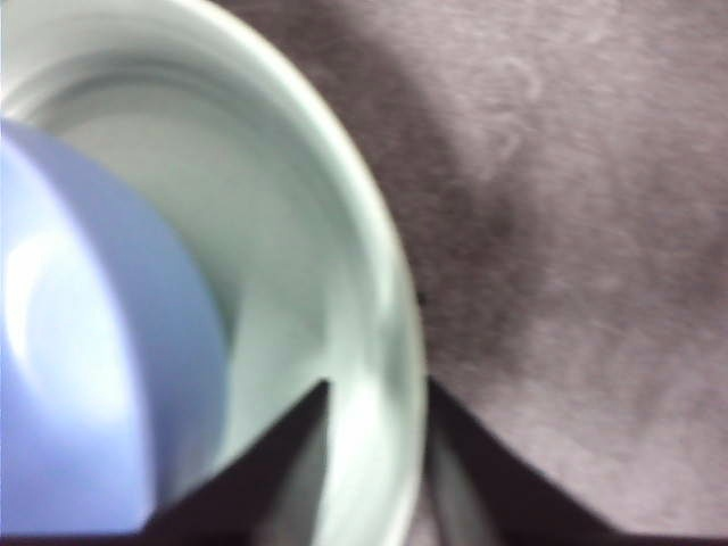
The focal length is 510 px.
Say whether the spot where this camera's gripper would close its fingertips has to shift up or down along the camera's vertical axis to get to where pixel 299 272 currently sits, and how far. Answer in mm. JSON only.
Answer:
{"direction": "up", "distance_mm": 29}

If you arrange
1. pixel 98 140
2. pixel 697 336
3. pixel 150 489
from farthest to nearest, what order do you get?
pixel 98 140
pixel 697 336
pixel 150 489

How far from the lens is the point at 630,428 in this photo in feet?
0.39

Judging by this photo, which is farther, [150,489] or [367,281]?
[367,281]

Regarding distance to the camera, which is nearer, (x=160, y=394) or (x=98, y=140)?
(x=160, y=394)

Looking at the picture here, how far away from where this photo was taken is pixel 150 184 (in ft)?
0.51

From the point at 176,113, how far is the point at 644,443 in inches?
5.85

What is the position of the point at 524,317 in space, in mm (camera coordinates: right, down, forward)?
(37, 11, 124)

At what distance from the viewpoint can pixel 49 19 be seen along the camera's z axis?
0.14 m

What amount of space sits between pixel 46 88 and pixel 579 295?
0.16m

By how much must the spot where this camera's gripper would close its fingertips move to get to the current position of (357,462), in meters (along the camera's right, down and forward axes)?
(-0.005, 0.022, 0.016)

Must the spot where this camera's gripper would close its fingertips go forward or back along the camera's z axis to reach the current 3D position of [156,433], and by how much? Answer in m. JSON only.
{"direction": "back", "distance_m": 0.032}

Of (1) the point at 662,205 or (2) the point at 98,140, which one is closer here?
(1) the point at 662,205

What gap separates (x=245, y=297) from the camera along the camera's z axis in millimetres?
149

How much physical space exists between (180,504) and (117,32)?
12.6cm

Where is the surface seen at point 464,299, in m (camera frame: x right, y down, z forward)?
(0.023, 0.007, 0.128)

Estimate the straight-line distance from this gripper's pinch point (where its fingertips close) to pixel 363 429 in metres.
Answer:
0.02

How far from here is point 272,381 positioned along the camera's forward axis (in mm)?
149

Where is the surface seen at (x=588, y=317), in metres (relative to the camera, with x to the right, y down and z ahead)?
(0.050, 0.011, 0.119)

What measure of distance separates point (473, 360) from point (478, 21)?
0.266 feet

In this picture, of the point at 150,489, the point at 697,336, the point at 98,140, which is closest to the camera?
the point at 150,489

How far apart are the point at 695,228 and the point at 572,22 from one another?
5.2 cm

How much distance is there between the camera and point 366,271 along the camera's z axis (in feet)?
0.42

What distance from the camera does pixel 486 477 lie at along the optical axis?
0.259ft

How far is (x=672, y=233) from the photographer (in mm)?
111

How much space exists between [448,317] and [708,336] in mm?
56

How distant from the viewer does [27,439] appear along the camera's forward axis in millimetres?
162
